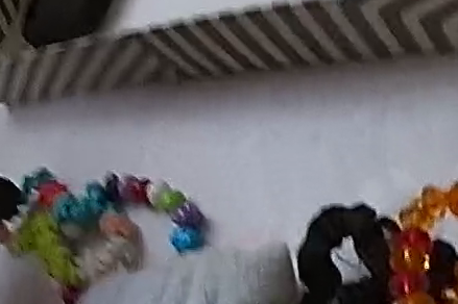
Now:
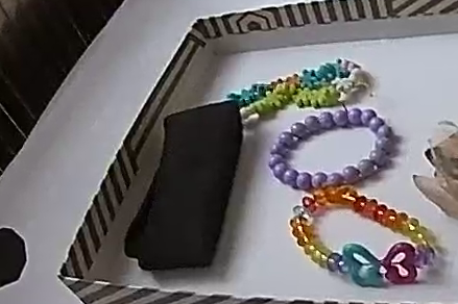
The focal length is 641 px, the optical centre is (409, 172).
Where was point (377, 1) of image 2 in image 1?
out of view
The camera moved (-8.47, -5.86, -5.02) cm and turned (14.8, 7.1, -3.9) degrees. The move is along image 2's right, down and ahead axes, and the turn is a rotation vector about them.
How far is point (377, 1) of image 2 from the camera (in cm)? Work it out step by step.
In image 1: out of view, so can't triangulate
Depth: about 41.3 cm
